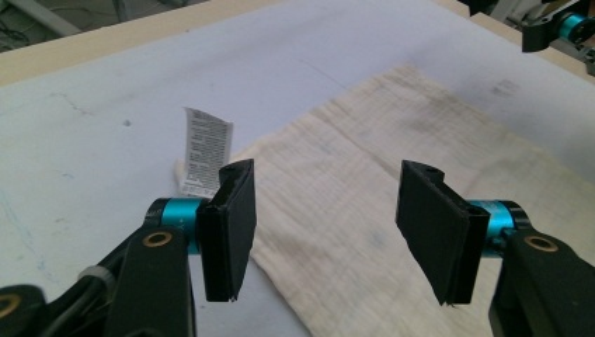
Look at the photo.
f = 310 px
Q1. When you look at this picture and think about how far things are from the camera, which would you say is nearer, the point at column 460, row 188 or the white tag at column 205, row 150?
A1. Closer: the white tag at column 205, row 150

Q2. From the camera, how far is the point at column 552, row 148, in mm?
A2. I'd say 323 millimetres.

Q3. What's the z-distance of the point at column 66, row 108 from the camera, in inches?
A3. About 9.6 inches.

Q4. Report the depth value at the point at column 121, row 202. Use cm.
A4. About 20.3 centimetres from the camera.

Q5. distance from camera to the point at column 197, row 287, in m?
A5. The point at column 197, row 287 sits about 0.180 metres away.

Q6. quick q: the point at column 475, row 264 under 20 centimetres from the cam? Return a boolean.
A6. true

